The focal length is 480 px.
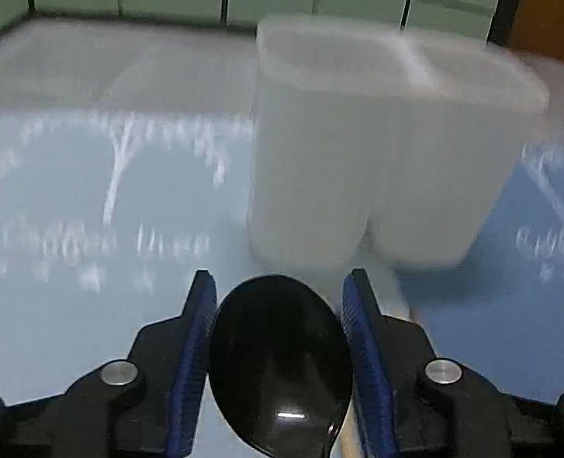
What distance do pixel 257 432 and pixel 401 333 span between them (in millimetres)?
40

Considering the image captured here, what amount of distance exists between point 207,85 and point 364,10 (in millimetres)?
731

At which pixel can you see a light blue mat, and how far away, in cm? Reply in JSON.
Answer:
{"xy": [8, 331], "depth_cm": 21.1}

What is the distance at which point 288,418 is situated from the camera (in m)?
0.104

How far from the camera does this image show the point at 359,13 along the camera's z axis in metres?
1.734

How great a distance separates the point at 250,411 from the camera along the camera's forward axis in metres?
0.105

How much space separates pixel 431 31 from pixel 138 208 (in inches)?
70.70

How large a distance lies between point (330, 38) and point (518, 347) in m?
0.204

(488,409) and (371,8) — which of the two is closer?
(488,409)

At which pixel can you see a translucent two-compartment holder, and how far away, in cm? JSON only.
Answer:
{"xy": [389, 145], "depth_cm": 21.6}

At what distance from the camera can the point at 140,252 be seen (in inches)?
10.45

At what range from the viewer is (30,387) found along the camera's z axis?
7.60 inches

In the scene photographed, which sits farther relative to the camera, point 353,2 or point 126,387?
point 353,2

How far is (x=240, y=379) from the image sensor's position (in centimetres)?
10.8

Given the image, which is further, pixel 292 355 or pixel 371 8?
pixel 371 8

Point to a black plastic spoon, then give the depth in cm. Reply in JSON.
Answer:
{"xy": [280, 370], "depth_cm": 10.9}

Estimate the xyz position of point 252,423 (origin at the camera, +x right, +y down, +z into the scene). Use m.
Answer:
(-0.007, 0.046, 0.104)

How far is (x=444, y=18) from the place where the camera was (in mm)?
1699

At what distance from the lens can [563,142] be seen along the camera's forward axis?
1519 mm

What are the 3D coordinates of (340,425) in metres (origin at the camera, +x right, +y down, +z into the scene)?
(0.014, 0.047, 0.106)
